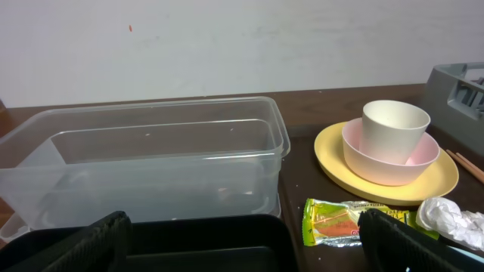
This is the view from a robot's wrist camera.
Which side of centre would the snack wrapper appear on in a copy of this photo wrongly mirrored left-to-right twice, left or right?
right
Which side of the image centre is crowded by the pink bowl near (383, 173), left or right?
right
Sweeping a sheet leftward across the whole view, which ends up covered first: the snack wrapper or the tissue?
the tissue
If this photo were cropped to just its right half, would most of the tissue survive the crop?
yes
